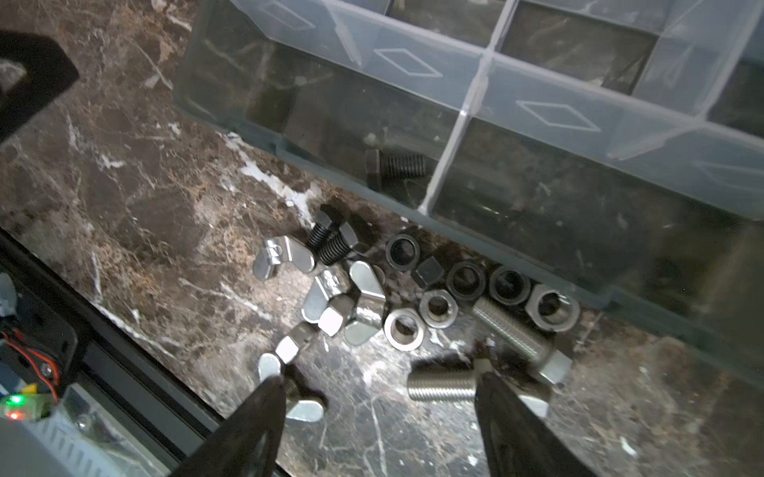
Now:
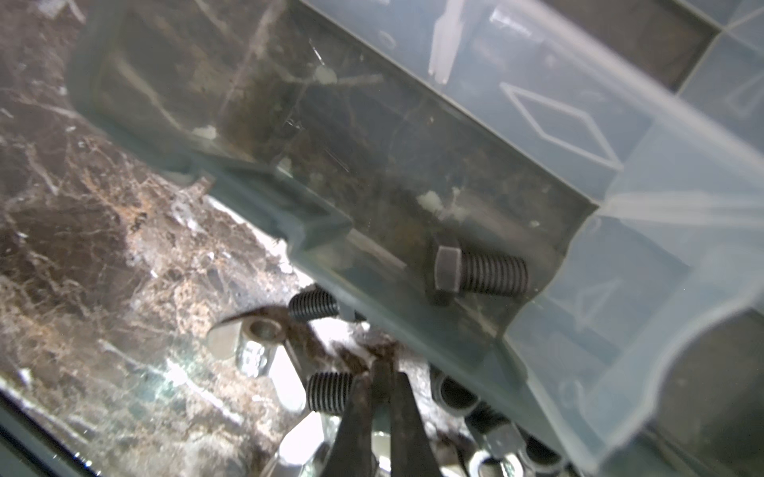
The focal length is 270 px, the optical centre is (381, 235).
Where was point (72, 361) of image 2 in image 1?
[163, 298]
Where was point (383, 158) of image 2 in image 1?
[339, 120]
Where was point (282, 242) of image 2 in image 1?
[286, 187]
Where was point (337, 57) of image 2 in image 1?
[305, 69]
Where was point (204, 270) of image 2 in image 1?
[241, 216]
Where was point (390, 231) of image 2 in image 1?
[349, 164]
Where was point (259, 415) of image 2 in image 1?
[282, 311]
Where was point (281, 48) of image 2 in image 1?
[274, 72]
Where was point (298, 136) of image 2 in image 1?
[289, 119]
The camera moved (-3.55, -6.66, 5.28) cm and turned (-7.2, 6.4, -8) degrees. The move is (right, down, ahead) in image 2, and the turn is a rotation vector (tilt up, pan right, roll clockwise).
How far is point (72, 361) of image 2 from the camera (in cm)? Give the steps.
Match in image 1: (163, 298)
Lens distortion: small
Without the rotation = (163, 298) rotated by (7.2, -6.4, 8) degrees = (107, 232)
Parallax in y = 232 - 361 = -129 px
Pixels from centre = 232 - 235 = -3 px
Depth = (focal length * move down - pixels from centre * move ahead) / parallax = (270 * (-6.66) - (-3) * 5.28) / (-129) = (-1798.2 - (-15.84)) / (-129) = -1782.36 / (-129) = 13.8 cm
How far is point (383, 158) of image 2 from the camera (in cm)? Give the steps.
Match in image 1: (339, 120)
Lens distortion: small
Without the rotation = (339, 120) rotated by (7.2, -6.4, 8) degrees = (324, 67)
Parallax in y = 67 - 158 = -91 px
Pixels from centre = 67 - 235 = -168 px
Depth = (focal length * move down - pixels from centre * move ahead) / parallax = (270 * (-6.66) - (-168) * 5.28) / (-91) = (-1798.2 - (-887.04)) / (-91) = -911.16 / (-91) = 10.0 cm
